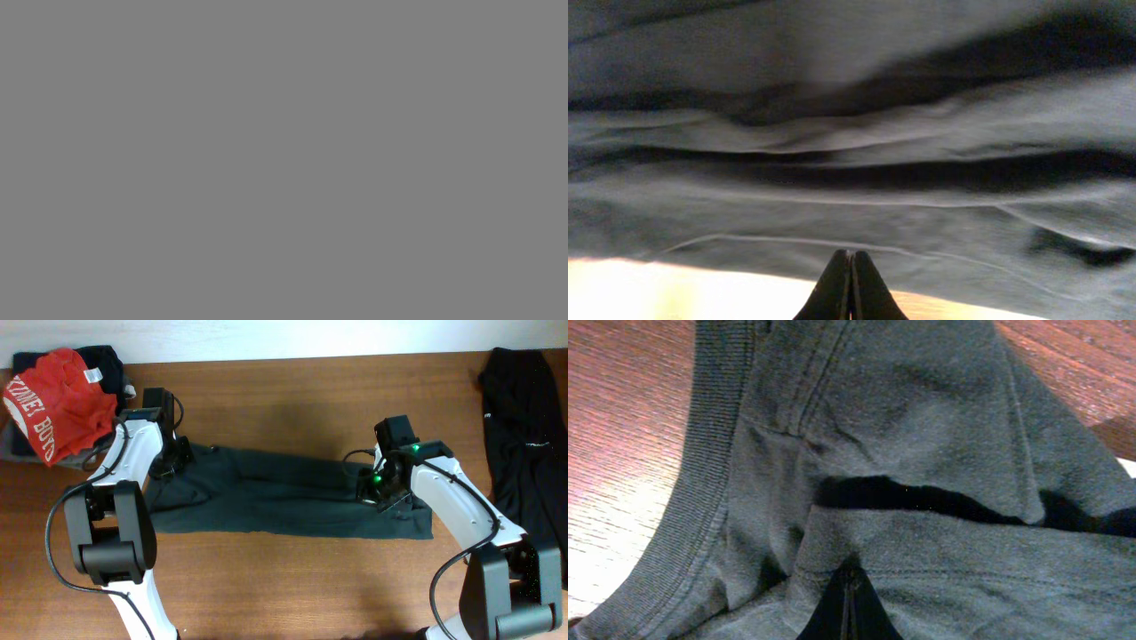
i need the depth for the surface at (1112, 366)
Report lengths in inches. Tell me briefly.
The camera is 3.8 inches from the surface at (1112, 366).
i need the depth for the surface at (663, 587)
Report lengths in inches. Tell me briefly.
The camera is 4.9 inches from the surface at (663, 587).
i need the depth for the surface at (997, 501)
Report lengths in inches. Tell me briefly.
The camera is 4.1 inches from the surface at (997, 501).
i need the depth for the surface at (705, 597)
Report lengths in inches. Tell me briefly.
The camera is 5.0 inches from the surface at (705, 597).
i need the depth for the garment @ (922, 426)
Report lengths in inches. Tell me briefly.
The camera is 3.7 inches from the garment @ (922, 426).
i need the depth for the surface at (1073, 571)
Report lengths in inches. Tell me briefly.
The camera is 4.5 inches from the surface at (1073, 571).
